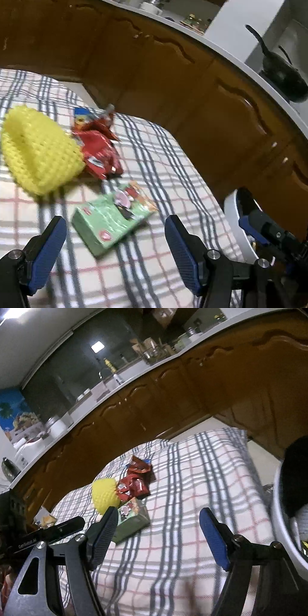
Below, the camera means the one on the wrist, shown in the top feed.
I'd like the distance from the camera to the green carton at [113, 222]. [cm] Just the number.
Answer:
17.0
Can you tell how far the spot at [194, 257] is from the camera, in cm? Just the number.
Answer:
7.6
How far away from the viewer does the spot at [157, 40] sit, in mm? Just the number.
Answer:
877
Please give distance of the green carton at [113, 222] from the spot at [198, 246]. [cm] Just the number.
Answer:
10.7
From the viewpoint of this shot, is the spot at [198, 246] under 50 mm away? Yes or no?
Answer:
no
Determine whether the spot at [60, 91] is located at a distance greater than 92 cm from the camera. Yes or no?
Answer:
no
